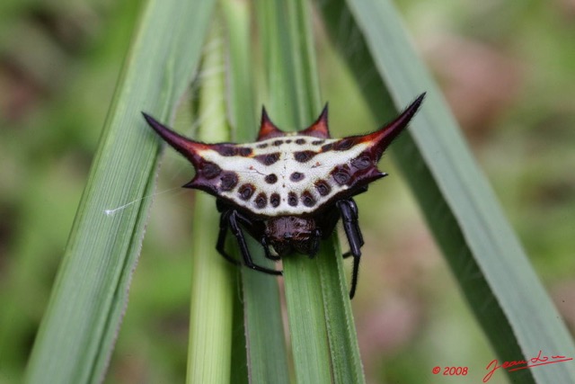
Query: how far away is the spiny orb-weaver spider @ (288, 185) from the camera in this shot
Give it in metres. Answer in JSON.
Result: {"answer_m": 0.043}
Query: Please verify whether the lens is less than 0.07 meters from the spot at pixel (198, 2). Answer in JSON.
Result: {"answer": true}
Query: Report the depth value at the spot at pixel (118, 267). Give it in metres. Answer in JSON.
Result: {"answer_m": 0.038}
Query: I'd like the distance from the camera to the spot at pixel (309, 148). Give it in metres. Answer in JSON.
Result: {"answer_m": 0.043}
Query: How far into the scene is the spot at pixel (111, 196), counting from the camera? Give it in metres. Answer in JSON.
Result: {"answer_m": 0.040}
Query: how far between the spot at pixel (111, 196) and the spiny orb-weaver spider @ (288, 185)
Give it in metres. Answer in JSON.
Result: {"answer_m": 0.009}
